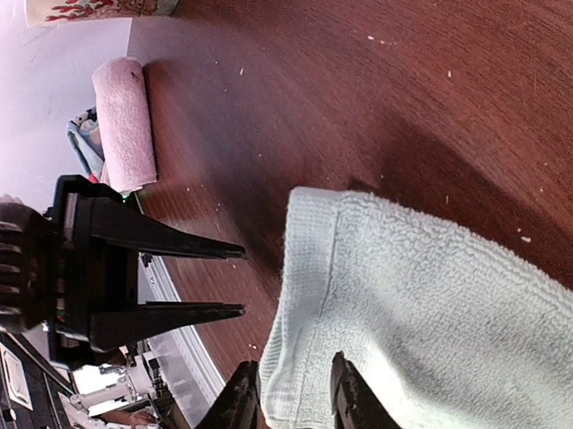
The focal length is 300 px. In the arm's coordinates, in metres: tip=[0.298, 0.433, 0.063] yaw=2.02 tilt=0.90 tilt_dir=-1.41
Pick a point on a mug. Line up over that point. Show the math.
Mug: pixel (81, 12)
Where the gripper would land: (348, 344)
Error right in the image ~ -0.206 m
Error up in the image ~ 0.209 m
Image right, in the arm's axes = (cos(yaw), sin(yaw)) = (cos(2.02), sin(2.02)) = (-0.434, 0.901)
Image up, in the arm's axes = (-sin(yaw), cos(yaw)) = (-0.901, -0.434)
Move = error right * image right + error up * image up = -0.206 * (-0.434, 0.901) + 0.209 * (-0.901, -0.434) = (-0.099, -0.276) m
Target = tip + move = (0.298, 0.433) + (-0.099, -0.276) = (0.199, 0.157) m
Distance to move = sqrt((-0.099)**2 + (-0.276)**2) = 0.293 m
Lined up before the move (within 0.02 m)? 0.293 >= 0.02, so no
